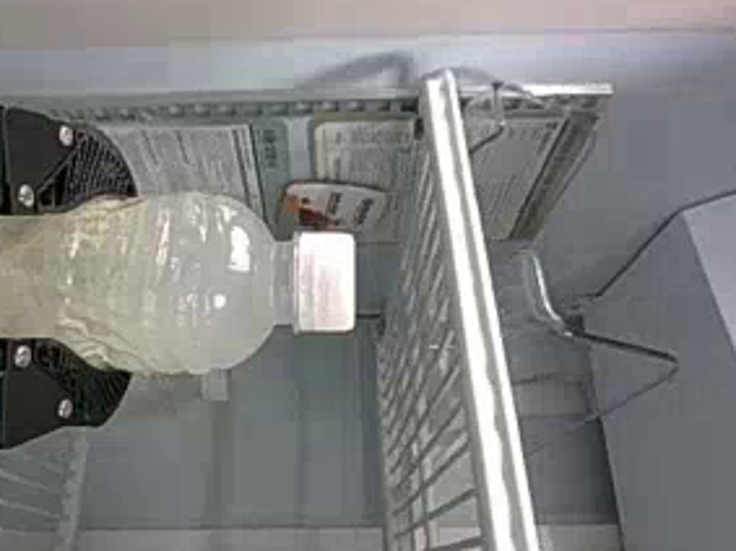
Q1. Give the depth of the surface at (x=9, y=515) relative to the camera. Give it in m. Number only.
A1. 0.406

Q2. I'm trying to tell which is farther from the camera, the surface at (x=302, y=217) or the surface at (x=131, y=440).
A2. surface at (x=131, y=440)

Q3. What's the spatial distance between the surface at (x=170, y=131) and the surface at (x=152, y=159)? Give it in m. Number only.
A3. 0.030

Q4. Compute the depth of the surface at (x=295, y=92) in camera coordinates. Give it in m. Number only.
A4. 0.297

